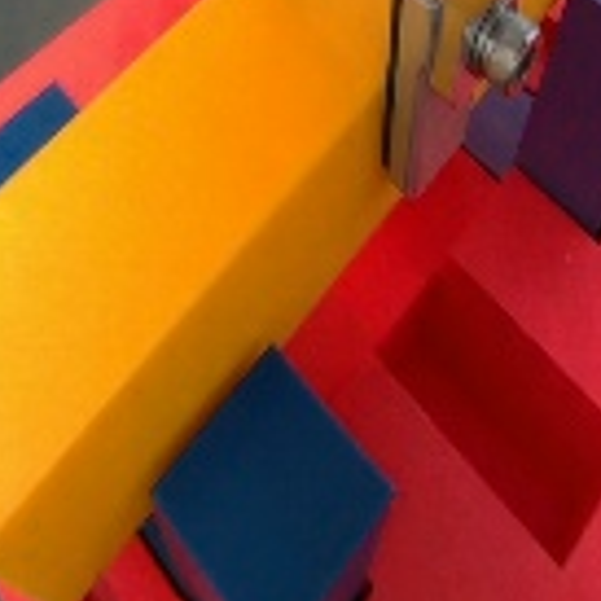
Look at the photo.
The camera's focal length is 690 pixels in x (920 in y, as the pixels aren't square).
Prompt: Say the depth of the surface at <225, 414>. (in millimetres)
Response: Looks like 123 millimetres.

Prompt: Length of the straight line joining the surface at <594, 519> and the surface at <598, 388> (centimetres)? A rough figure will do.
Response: 3 centimetres

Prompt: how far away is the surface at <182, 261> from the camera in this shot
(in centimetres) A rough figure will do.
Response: 10 centimetres, roughly.

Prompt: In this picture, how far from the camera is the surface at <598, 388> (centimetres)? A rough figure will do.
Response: It's about 18 centimetres away.

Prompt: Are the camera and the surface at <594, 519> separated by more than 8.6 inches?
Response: no

